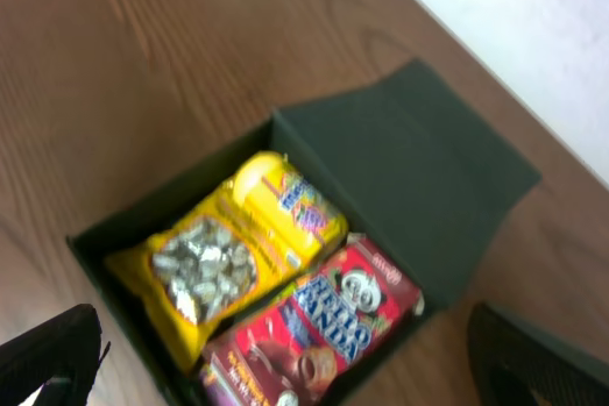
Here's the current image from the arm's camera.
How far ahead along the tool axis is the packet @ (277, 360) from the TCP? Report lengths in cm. Close to 9.4 cm.
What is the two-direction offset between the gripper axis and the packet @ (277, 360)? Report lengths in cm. Shift 0.1 cm to the left and 11.5 cm down.
